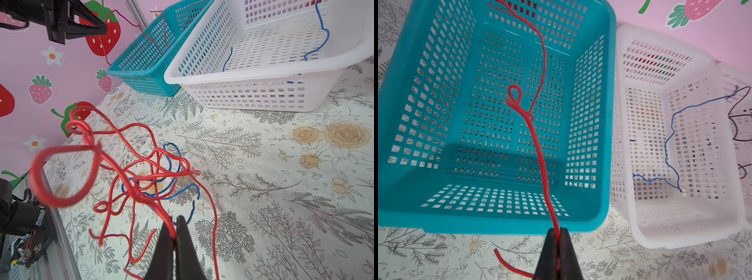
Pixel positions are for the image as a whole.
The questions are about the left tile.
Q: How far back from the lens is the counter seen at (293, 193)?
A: The depth is 20.4 cm.
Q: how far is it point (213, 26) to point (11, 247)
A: It comes to 69.0 cm.
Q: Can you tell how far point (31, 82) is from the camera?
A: It's about 50.7 cm away.
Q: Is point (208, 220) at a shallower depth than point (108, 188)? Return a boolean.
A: True
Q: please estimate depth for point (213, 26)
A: Depth: 37.7 cm.
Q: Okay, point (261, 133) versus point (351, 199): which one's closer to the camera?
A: Looks like point (351, 199).
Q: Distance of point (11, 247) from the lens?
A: It's about 34.7 cm away.
